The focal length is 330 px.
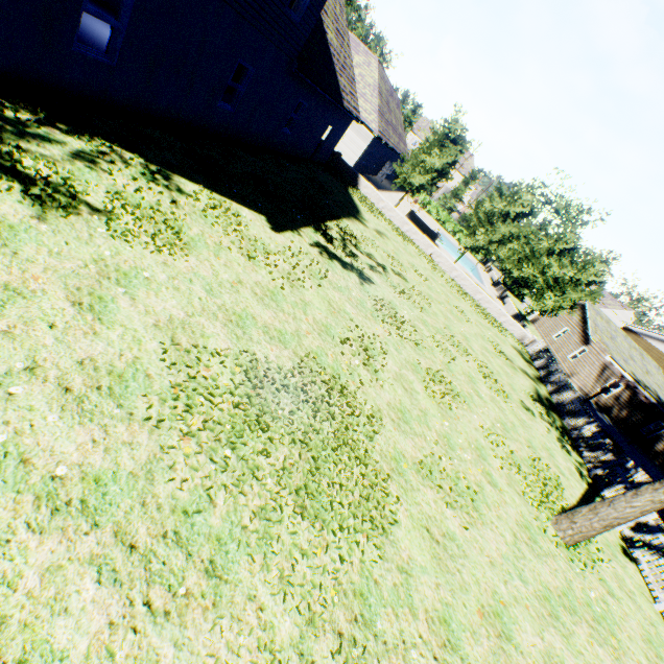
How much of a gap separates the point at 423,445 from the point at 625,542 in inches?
378

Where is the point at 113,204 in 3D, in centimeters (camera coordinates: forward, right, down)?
(608, -398, -233)

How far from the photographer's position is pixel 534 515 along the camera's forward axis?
8377mm

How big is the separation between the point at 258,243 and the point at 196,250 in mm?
2067

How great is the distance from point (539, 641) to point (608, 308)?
279 ft

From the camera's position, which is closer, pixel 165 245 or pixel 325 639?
pixel 325 639

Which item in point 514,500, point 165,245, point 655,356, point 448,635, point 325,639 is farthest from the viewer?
point 655,356

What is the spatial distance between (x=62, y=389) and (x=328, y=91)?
1790 cm

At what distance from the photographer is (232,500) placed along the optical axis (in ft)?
12.8

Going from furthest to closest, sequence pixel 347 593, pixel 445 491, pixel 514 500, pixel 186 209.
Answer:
pixel 514 500
pixel 186 209
pixel 445 491
pixel 347 593

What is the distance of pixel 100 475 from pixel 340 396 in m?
4.12

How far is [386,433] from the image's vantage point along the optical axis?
6.74 metres

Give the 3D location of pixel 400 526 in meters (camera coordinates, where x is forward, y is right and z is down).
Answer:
(5.30, 1.09, 3.09)

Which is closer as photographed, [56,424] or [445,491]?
[56,424]

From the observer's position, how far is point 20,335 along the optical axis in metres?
3.66

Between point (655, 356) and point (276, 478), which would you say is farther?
point (655, 356)

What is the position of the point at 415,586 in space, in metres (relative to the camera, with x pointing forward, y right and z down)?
(4.72, 1.18, 3.60)

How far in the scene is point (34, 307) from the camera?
3968 mm

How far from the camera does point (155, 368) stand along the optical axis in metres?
4.43

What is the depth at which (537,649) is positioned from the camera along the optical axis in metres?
5.39

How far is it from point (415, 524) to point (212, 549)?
3.47 metres

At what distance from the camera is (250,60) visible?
36.6ft

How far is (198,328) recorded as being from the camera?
17.8 feet
